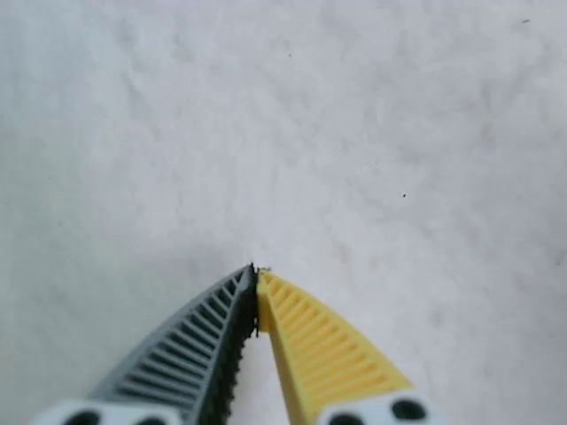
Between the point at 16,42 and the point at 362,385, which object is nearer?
the point at 362,385

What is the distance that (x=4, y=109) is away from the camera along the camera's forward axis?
0.511 ft

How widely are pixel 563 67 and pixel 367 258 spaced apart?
102 mm

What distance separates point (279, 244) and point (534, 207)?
91 mm

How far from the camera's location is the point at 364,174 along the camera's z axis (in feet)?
0.477

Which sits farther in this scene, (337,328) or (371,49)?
(371,49)

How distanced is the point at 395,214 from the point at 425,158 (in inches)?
0.92

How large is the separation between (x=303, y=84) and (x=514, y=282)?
4.05 inches

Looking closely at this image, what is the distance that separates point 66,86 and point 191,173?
0.201ft

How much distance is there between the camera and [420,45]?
0.152 metres

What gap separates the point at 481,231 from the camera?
5.54 inches

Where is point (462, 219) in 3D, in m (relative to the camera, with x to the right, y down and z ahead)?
(0.063, 0.002, 0.142)

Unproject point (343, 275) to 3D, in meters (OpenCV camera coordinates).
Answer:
(0.021, 0.022, 0.140)

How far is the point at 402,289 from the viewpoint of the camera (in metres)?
0.139

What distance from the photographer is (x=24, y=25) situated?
0.162 metres

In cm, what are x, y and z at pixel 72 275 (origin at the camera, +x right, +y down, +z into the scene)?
(-7.6, 2.2, 14.4)

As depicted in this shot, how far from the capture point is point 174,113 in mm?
152

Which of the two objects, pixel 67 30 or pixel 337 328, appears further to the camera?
pixel 67 30

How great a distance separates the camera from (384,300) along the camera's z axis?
0.138 meters

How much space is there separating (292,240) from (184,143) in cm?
5.5

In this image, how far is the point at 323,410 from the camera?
0.261 ft
